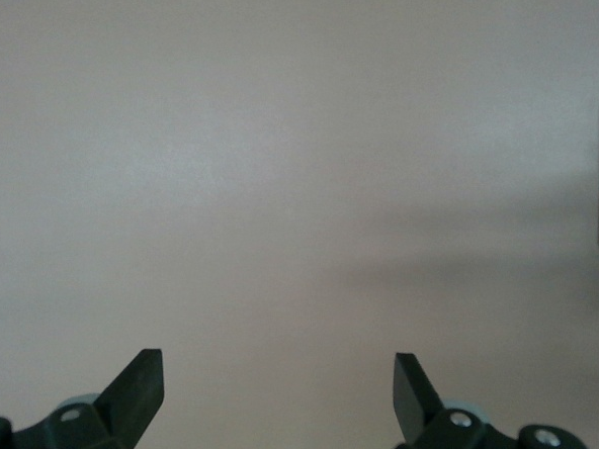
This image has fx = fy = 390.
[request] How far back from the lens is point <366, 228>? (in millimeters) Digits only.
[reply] 609
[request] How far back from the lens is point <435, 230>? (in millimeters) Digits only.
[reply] 604
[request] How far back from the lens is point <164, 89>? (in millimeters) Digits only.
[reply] 604
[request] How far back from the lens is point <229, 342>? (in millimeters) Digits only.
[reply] 637
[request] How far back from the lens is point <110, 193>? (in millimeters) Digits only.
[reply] 623
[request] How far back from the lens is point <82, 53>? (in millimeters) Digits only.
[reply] 604
